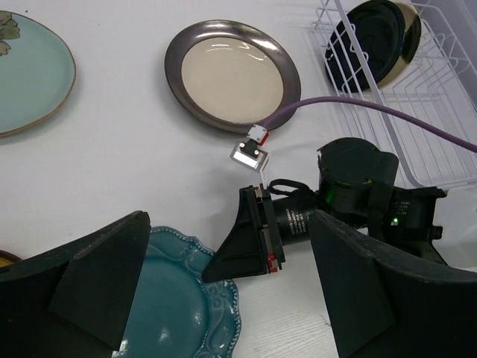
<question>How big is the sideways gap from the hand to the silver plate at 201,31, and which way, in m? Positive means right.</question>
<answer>-0.057</answer>
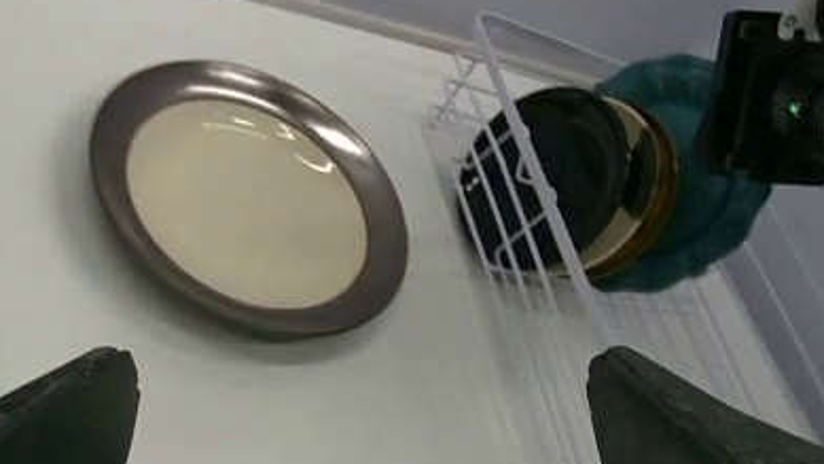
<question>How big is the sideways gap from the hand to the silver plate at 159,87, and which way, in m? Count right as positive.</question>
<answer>-0.147</answer>
